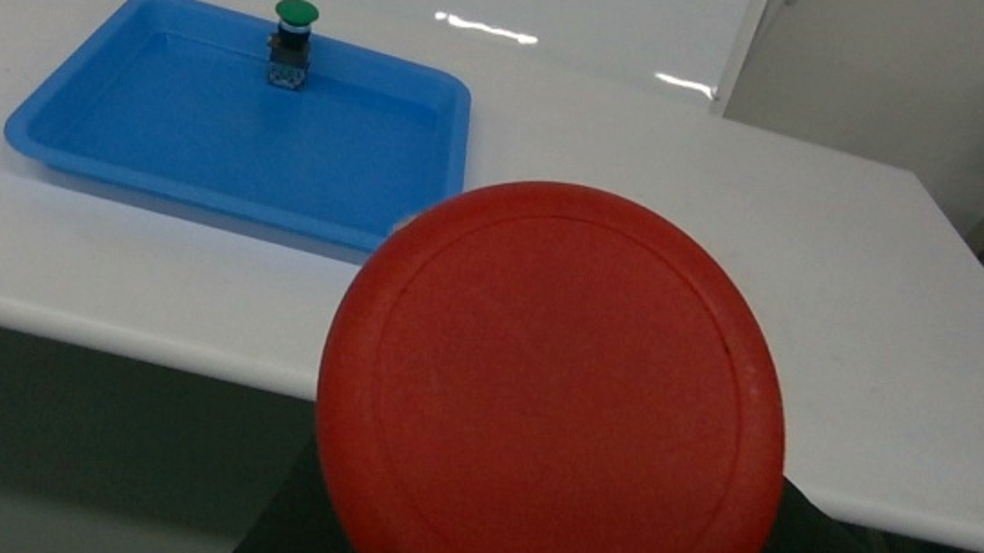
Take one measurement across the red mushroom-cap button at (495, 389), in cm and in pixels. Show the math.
Physical size: about 4.0 cm
Edge pixels: (318, 389), (778, 389)
Size in pixels = 778 - 318 = 460 px
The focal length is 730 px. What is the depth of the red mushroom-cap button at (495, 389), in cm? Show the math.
Depth = focal length * physical size / size in pixels = 730 * 4.0 / 460 = 6.3 cm
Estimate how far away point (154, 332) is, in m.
0.442
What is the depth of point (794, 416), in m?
0.538
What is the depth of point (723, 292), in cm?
6.7
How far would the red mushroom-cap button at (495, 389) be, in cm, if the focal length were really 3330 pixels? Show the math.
Depth = focal length * physical size / size in pixels = 3330 * 4.0 / 460 = 29.0 cm
